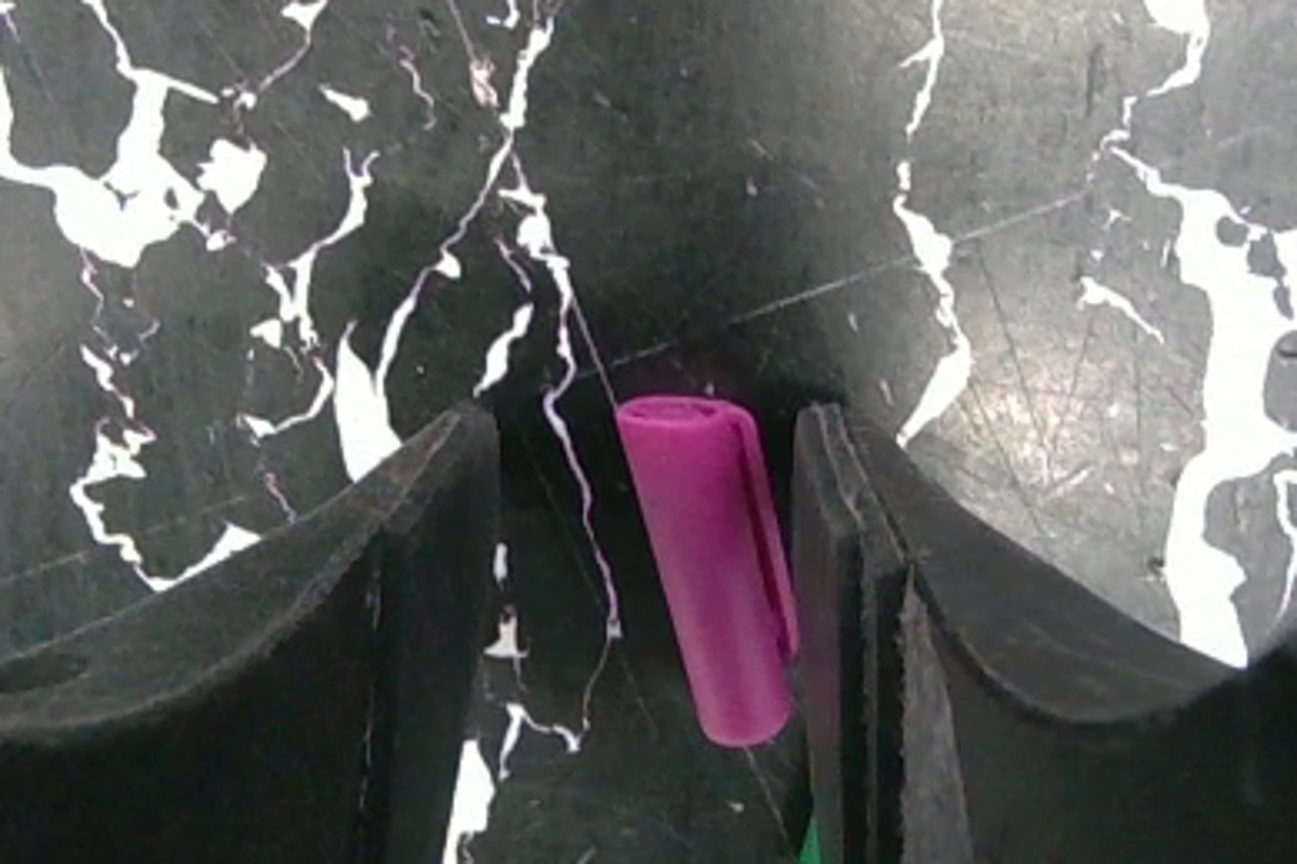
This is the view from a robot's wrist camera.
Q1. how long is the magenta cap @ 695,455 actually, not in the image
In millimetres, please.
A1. That's around 42 mm.

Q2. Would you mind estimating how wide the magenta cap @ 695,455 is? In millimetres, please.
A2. Approximately 14 mm.

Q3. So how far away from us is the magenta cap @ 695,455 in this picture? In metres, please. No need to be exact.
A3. Maybe 0.14 m.

